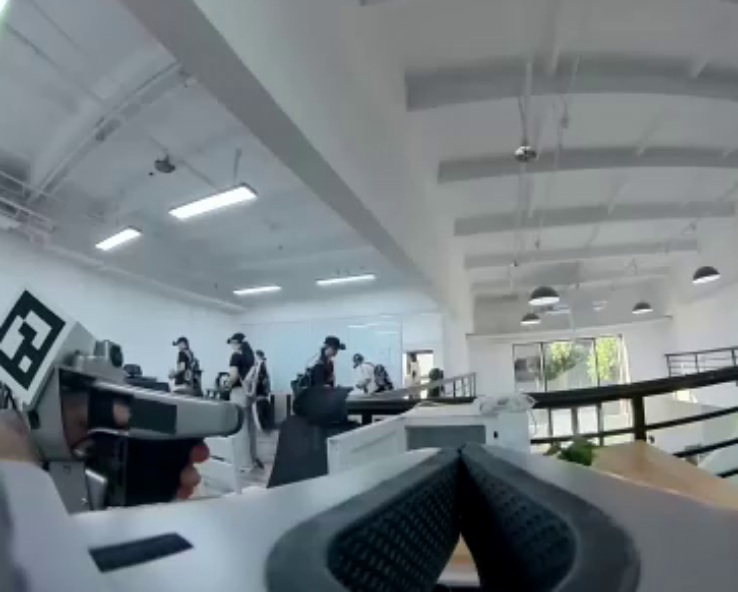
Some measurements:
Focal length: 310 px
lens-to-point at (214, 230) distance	5.30 metres
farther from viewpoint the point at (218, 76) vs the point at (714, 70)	the point at (714, 70)
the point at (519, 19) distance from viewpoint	1.61 metres
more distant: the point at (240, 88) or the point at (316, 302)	the point at (316, 302)
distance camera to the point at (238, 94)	1.13 metres
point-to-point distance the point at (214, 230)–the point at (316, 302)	2.34 metres
